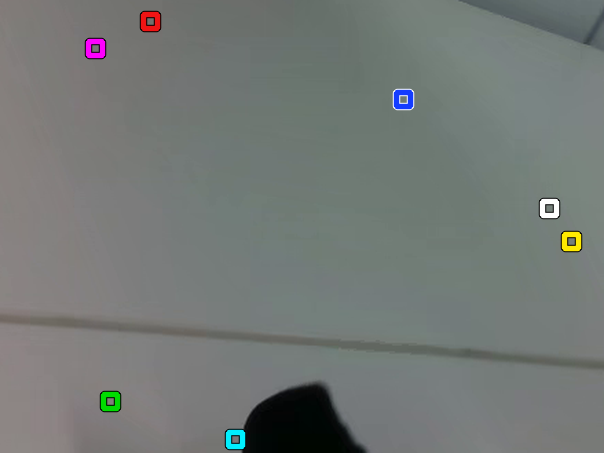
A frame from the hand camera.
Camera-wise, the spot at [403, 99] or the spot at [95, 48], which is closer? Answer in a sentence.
Depth-wise, of the spot at [403, 99] and the spot at [95, 48], the nearer is the spot at [95, 48].
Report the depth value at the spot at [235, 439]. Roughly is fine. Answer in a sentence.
The range from the camera to the spot at [235, 439] is 28 cm.
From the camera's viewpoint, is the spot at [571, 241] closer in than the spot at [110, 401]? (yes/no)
No
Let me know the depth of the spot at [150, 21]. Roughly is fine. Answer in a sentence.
In camera coordinates, the spot at [150, 21] has a depth of 53 cm.
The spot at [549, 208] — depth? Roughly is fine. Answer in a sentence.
Looking through the camera, the spot at [549, 208] is about 55 cm away.
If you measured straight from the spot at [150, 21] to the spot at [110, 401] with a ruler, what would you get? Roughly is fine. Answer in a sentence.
The distance of the spot at [150, 21] from the spot at [110, 401] is about 32 cm.
